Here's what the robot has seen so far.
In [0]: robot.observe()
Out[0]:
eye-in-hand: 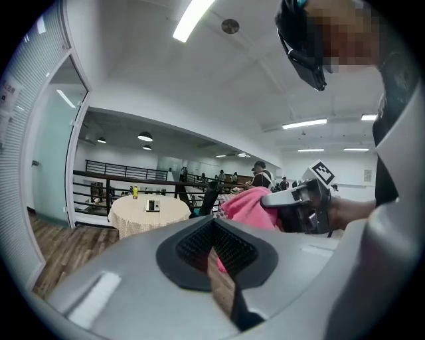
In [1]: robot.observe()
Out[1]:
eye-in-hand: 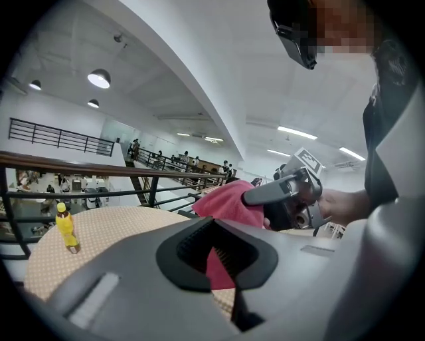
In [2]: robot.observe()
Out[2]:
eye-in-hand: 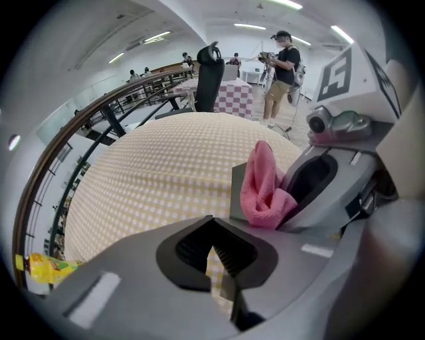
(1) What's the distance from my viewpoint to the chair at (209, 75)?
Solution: 0.62 m
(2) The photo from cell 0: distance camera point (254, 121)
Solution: 4.26 m
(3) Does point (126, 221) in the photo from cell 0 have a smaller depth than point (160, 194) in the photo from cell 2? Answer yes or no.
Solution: no
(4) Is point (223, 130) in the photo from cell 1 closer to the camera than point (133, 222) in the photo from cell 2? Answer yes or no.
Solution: no
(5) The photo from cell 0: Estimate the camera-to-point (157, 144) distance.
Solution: 6.92 m
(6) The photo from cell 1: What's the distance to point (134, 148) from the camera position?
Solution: 6.28 m
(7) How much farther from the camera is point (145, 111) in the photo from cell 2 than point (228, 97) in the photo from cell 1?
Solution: 0.87 m
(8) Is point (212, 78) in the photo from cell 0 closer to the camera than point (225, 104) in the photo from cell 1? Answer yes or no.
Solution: no
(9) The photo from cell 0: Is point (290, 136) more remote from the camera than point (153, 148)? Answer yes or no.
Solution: no
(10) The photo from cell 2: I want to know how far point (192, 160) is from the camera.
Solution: 0.28 m
